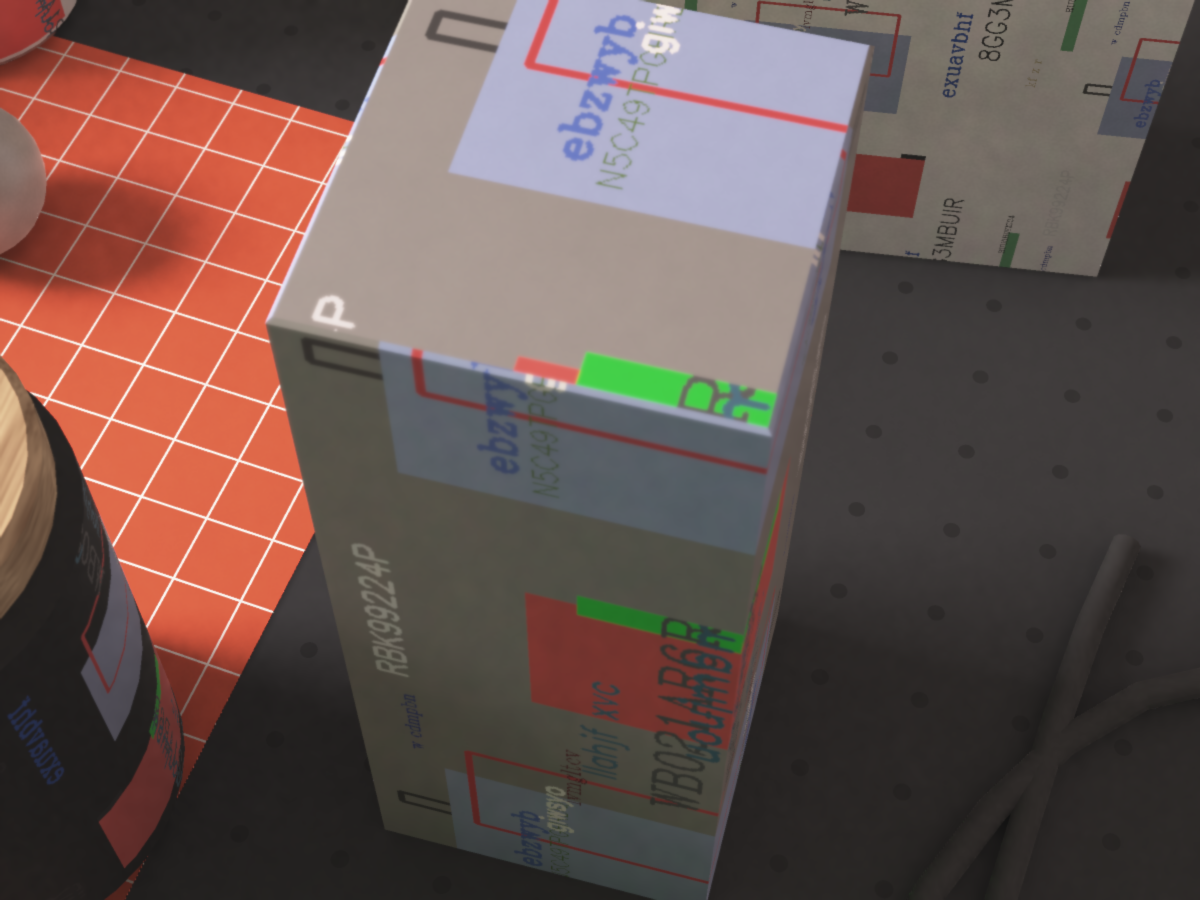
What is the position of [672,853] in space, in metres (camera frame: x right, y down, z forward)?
(0.015, 0.083, 0.403)

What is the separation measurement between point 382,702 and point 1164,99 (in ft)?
1.00

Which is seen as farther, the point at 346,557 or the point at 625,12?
the point at 346,557

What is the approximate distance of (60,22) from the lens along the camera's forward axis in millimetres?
561

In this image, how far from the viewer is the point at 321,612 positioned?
0.47 m

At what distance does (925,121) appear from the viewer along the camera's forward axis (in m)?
0.48

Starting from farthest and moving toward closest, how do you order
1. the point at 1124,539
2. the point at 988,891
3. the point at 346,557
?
the point at 1124,539 > the point at 988,891 > the point at 346,557

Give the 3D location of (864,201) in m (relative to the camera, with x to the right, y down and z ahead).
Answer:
(0.068, -0.064, 0.507)

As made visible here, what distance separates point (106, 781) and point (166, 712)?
1.24 inches

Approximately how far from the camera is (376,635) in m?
0.35

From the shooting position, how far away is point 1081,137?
477 mm

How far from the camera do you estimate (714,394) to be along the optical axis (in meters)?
0.27

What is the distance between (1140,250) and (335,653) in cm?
23.9

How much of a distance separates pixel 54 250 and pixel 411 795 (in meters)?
0.20

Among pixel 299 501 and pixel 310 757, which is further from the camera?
pixel 299 501

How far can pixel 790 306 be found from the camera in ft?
0.91

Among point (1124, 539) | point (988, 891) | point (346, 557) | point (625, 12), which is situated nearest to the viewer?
point (625, 12)

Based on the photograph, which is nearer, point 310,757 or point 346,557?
point 346,557

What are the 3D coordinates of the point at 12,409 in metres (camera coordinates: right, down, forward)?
(-0.102, -0.007, 0.341)

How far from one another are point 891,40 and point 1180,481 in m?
0.13

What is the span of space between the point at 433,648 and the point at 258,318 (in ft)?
0.61

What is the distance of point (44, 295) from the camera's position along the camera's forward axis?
516mm

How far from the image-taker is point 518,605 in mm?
328
